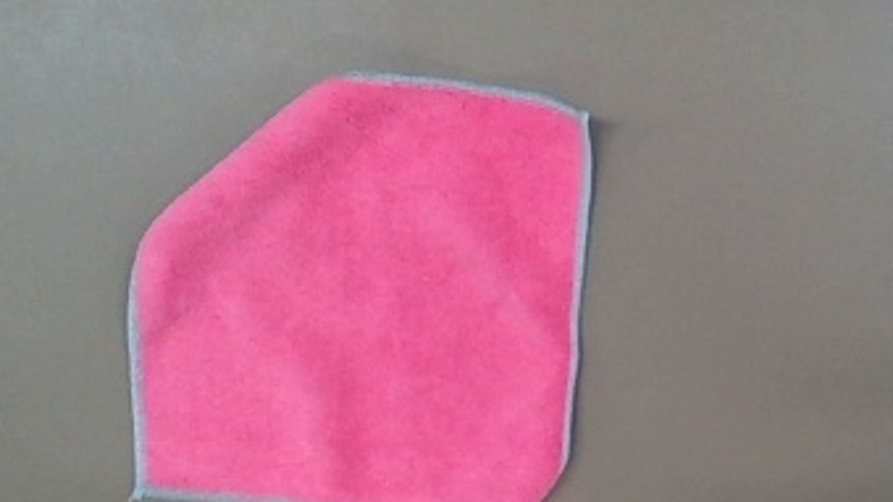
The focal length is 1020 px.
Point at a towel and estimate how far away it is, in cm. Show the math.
Pixel: (355, 300)
Edges: (131, 274), (578, 316)
Size in pixels = √((578 − 131)² + (316 − 274)²) = 449 px
Actual size ≈ 23.8 cm
Depth = focal length × actual size / size in pixels = 1020 × 23.8 / 449 = 54.1 cm
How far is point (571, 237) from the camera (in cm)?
53.1
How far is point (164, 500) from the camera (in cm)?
56.0
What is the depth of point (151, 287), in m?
0.537
